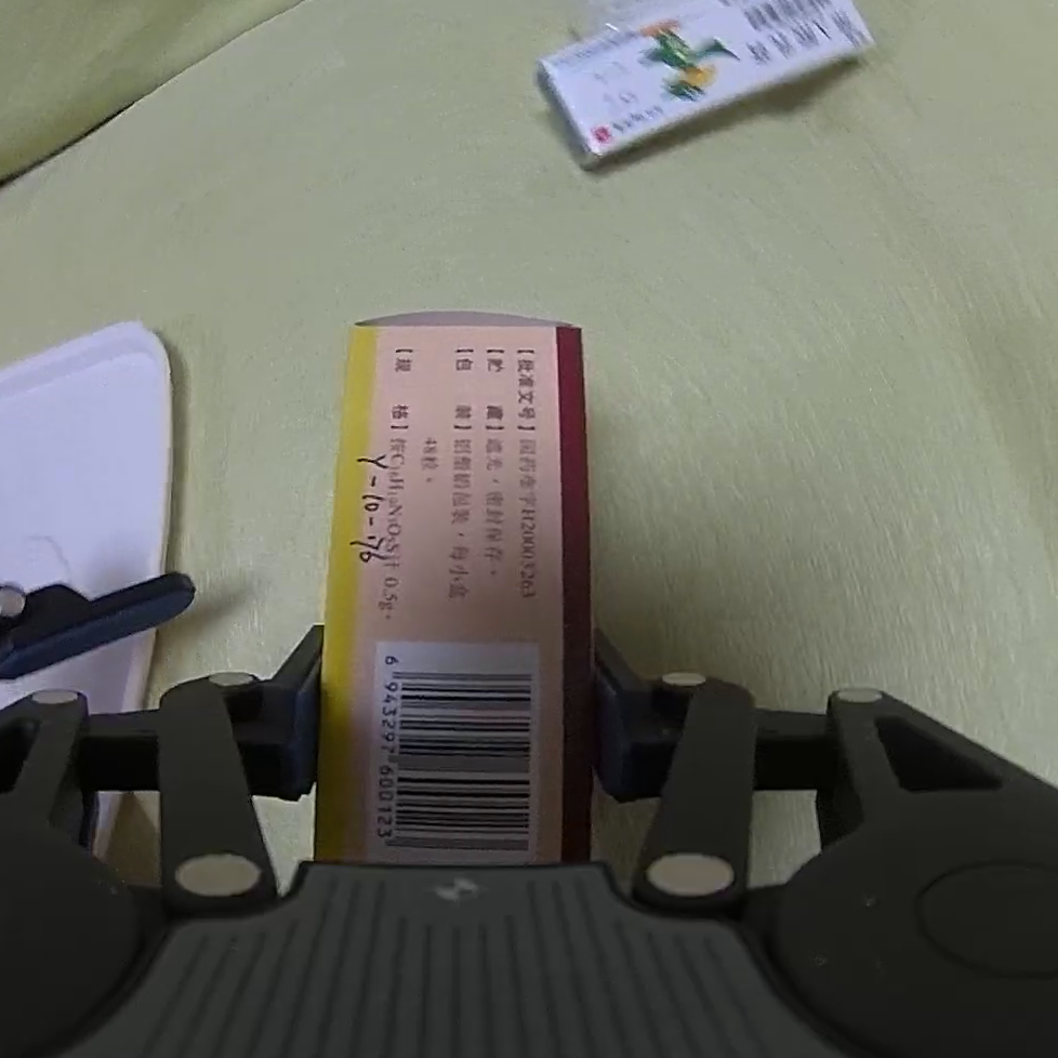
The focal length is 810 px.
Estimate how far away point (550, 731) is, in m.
0.105
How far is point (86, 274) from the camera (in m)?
0.377
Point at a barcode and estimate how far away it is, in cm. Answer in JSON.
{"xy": [457, 704], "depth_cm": 10.7}
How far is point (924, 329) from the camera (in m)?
0.202
